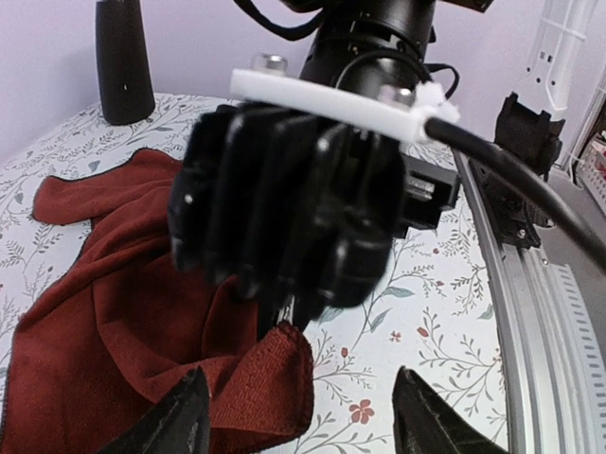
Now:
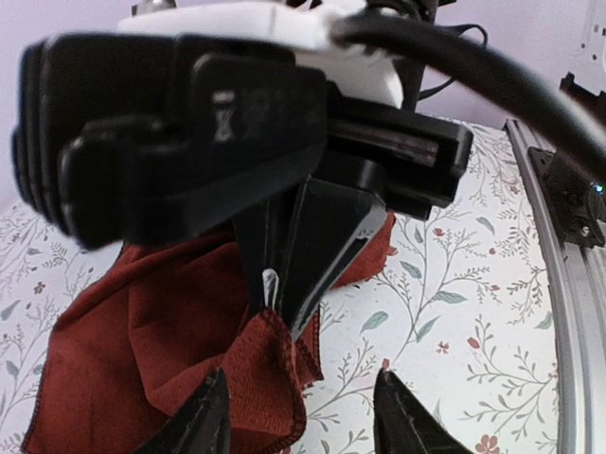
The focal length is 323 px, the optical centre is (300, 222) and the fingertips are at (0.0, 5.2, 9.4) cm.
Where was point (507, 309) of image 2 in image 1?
[452, 302]
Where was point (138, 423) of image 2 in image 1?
[113, 419]
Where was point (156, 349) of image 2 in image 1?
[133, 342]
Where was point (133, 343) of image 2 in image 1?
[104, 338]
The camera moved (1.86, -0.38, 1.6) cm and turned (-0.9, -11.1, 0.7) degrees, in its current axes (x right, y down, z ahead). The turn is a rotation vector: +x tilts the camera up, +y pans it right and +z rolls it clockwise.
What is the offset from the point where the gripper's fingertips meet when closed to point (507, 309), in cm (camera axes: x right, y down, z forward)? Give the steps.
Match in image 1: (452, 302)
Lens distortion: too large to triangulate
Depth ≈ 21.9 cm
Right of the camera ≈ 16.9 cm
Down from the camera ≈ 7.1 cm
Offset = (right, down, depth) - fingertips = (16.9, 7.1, 21.9) - (0.0, 5.2, 9.4) = (16.9, 1.9, 12.5) cm
Between the fingers? no
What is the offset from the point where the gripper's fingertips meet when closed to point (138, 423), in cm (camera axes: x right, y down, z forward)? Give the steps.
Match in image 1: (113, 419)
Lens distortion: too large to triangulate
Depth ≈ 16.8 cm
Right of the camera ≈ -10.8 cm
Down from the camera ≈ 13.4 cm
Offset = (right, down, depth) - fingertips = (-10.8, 13.4, 16.8) - (0.0, 5.2, 9.4) = (-10.8, 8.2, 7.4) cm
Between the fingers? no
